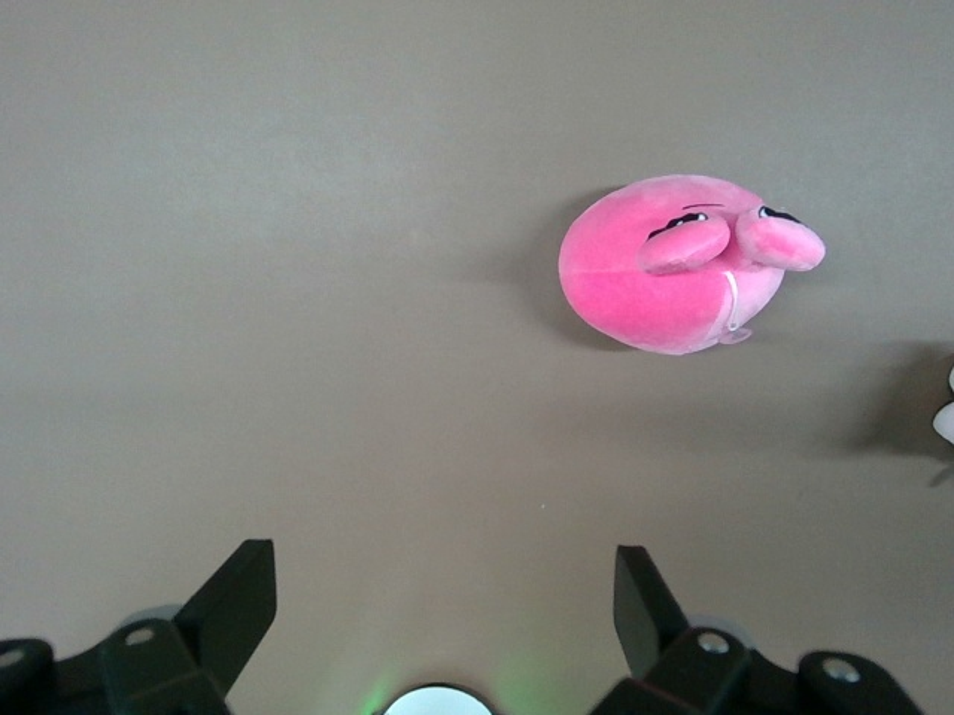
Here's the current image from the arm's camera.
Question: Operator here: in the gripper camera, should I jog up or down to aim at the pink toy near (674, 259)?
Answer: up

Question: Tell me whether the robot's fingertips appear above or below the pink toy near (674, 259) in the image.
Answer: below

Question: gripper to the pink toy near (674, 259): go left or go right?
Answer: right

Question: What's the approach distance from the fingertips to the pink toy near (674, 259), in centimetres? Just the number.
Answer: 22.9

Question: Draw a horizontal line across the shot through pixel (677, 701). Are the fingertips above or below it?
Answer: above

